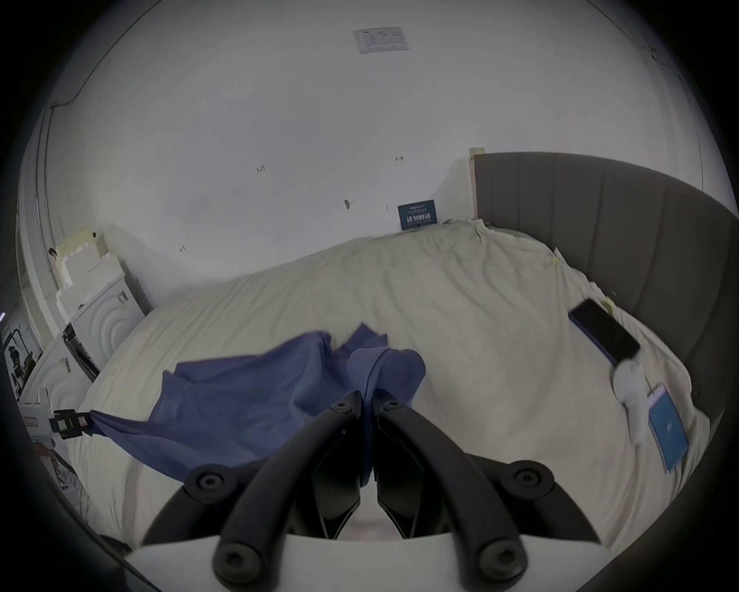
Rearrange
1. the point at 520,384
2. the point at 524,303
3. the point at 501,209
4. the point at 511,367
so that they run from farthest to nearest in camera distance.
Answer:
the point at 501,209 > the point at 524,303 > the point at 511,367 > the point at 520,384

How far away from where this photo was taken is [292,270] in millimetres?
844

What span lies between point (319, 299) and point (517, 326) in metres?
0.475

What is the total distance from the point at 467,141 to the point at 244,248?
120.9 centimetres

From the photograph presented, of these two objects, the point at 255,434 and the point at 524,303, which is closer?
the point at 255,434

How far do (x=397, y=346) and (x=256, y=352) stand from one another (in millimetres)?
314

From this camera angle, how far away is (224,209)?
0.872m

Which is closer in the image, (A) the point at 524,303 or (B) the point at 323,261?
(A) the point at 524,303

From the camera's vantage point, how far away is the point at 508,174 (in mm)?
556

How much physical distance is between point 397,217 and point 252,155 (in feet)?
2.433

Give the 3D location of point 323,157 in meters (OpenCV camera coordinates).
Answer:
(-0.199, -0.604, 0.812)

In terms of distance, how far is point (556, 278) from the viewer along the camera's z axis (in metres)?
0.384

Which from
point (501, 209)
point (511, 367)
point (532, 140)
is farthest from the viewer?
point (532, 140)

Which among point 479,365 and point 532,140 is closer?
point 479,365

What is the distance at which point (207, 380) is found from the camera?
366 millimetres

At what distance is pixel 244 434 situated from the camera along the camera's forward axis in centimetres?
26.1

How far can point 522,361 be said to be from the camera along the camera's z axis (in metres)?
0.277

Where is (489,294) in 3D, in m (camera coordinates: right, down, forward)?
(0.253, -0.004, 0.421)

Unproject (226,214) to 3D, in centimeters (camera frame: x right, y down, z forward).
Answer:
(-70.9, -40.8, 88.5)

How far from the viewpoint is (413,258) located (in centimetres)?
65.9

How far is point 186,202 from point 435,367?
1327 millimetres

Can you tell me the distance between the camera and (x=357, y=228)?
98.9cm

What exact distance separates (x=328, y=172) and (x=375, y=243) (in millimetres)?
387
